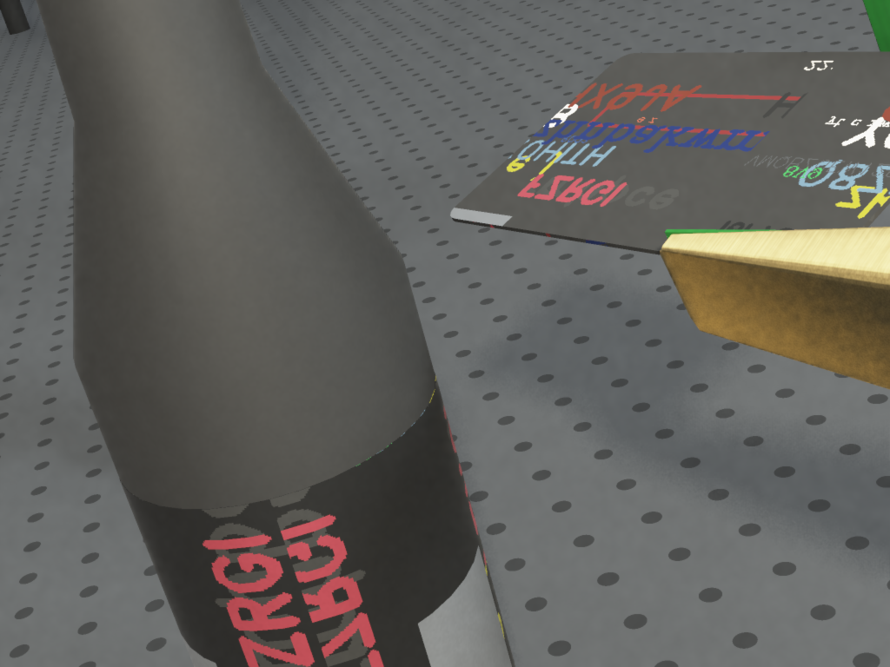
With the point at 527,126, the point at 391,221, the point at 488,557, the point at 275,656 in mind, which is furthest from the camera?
the point at 527,126

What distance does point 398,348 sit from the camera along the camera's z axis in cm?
22.3

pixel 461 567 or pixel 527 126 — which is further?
pixel 527 126

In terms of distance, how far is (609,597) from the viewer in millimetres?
360

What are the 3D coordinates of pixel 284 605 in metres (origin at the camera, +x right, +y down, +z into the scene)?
(-0.027, 0.046, 0.224)

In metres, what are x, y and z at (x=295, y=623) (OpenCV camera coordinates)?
(-0.026, 0.049, 0.226)

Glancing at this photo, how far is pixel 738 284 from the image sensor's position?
0.589ft

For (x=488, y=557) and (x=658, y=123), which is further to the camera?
(x=488, y=557)

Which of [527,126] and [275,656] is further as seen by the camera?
[527,126]

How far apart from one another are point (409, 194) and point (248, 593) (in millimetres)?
513

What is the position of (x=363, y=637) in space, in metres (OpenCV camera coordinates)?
(-0.014, 0.052, 0.229)

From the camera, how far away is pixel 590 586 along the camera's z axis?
0.366 metres

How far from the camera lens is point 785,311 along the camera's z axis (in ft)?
0.575

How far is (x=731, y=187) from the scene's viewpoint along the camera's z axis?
0.681 ft

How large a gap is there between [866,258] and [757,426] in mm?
268

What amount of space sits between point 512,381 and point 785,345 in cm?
31.1

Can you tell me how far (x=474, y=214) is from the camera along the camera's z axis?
0.242m

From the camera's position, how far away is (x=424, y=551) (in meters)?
0.232

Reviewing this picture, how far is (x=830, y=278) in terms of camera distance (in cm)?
16.3

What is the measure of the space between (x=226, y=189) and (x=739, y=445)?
0.250 m

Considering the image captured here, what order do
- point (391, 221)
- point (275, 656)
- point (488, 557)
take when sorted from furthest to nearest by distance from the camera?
point (391, 221) → point (488, 557) → point (275, 656)

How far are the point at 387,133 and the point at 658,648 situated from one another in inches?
22.10
